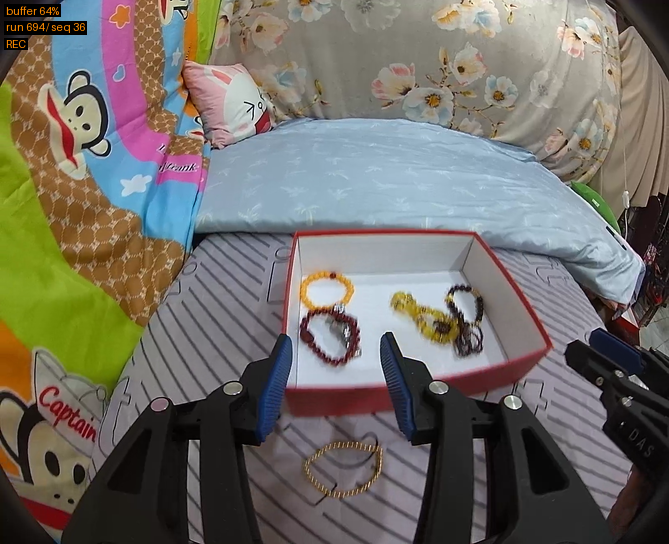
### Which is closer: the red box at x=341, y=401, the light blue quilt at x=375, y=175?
the red box

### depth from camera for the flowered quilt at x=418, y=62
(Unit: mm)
715 mm

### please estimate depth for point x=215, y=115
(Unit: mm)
645 mm

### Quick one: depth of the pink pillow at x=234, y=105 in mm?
673 mm

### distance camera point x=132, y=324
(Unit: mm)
270 mm

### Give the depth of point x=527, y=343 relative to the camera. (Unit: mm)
191 mm

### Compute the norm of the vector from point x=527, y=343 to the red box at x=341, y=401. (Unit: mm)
186 mm

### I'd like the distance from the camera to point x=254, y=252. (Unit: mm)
352 mm

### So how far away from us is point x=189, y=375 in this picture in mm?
206 mm

